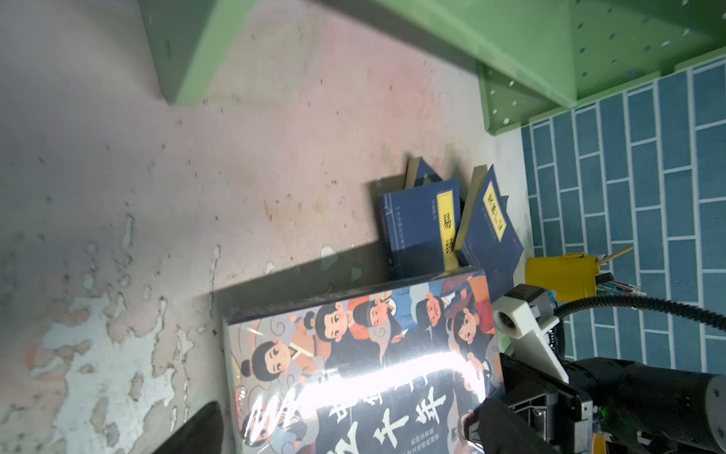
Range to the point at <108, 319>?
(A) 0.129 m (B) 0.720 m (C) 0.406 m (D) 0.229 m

(A) 0.129 m

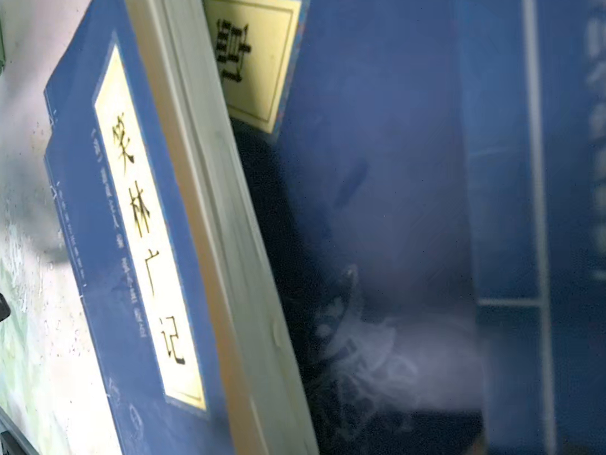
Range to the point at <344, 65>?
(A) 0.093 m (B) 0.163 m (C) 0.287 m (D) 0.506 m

(A) 0.093 m

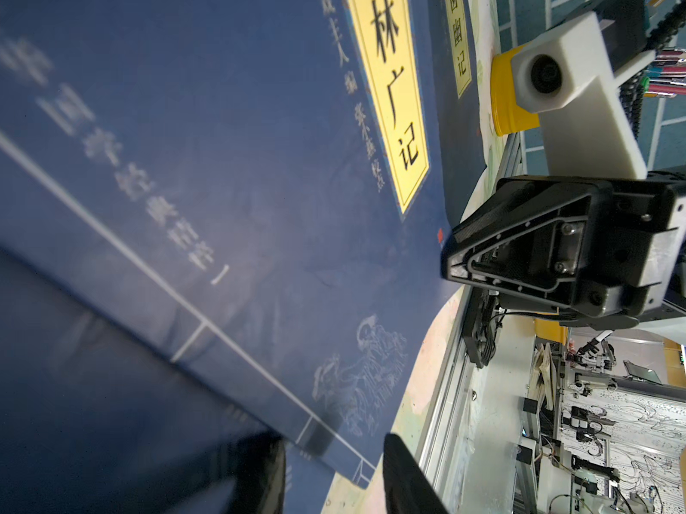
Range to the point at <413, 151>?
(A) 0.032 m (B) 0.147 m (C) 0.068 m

(B) 0.147 m

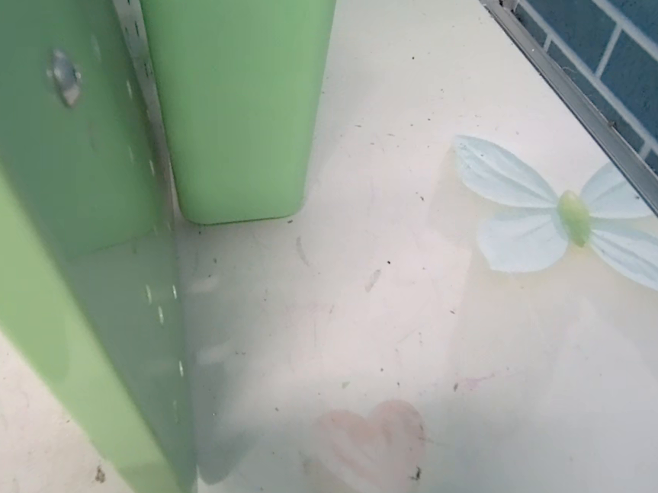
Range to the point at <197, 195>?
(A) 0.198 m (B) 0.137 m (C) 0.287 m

(A) 0.198 m

